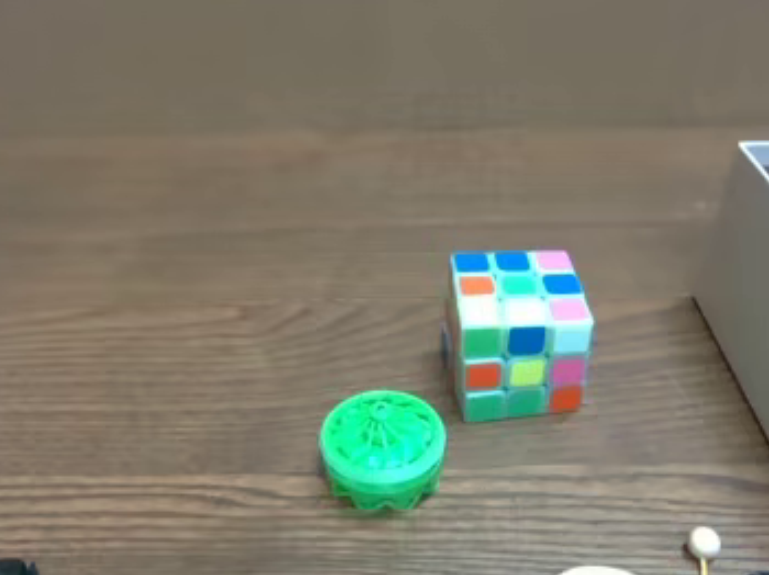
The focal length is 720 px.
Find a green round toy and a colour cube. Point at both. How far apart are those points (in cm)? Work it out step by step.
Green round toy: pixel (383, 429), depth ≈ 29.8 cm
Colour cube: pixel (515, 306), depth ≈ 30.7 cm
Gap across the image ≈ 7.7 cm
Depth gap = 30.7 − 29.8 = 0.9 cm
Total distance = √(gap across the image² + depth gap²) = √(7.7² + 0.9²) = 7.8 cm
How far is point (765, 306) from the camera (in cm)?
31.8
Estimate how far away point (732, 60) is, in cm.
56.0
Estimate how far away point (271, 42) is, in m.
0.551
